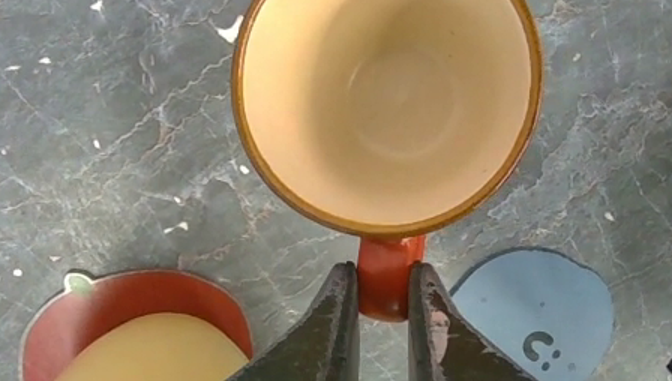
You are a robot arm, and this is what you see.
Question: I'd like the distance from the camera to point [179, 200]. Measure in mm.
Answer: 252 millimetres.

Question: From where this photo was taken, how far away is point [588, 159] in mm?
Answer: 280 millimetres.

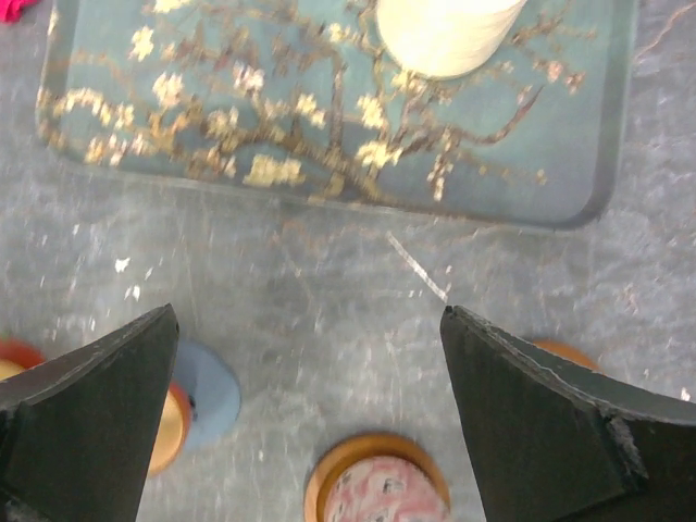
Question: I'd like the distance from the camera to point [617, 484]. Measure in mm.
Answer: 67 millimetres.

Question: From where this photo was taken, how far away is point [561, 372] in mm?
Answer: 93 millimetres.

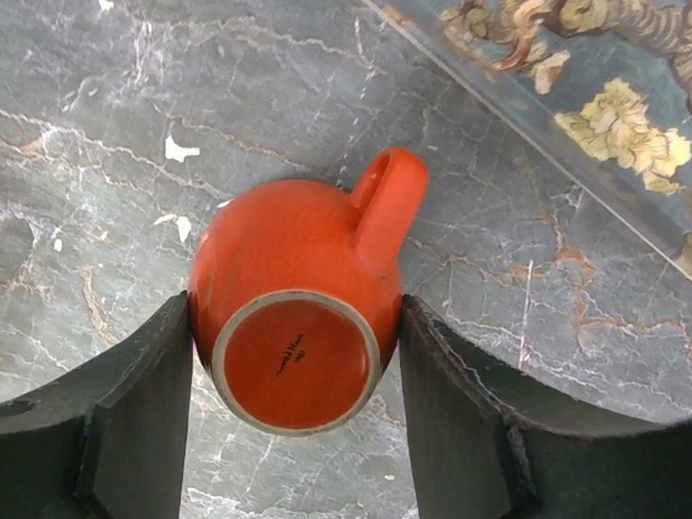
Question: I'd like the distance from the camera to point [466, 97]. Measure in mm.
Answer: 166 millimetres.

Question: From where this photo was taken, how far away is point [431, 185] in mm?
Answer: 174 millimetres.

